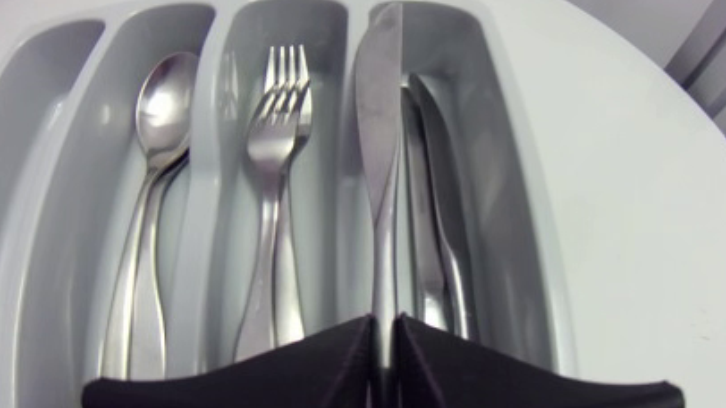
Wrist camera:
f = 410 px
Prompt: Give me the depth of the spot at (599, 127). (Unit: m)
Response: roughly 0.233 m

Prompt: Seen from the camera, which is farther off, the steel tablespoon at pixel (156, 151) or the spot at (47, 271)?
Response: the steel tablespoon at pixel (156, 151)

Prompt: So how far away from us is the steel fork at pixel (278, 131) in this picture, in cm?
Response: roughly 17.8 cm

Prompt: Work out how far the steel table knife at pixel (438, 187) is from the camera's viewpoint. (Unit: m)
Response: roughly 0.192 m

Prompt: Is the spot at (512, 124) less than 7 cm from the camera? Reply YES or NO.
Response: NO

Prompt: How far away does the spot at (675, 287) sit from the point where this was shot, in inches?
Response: roughly 7.0 in

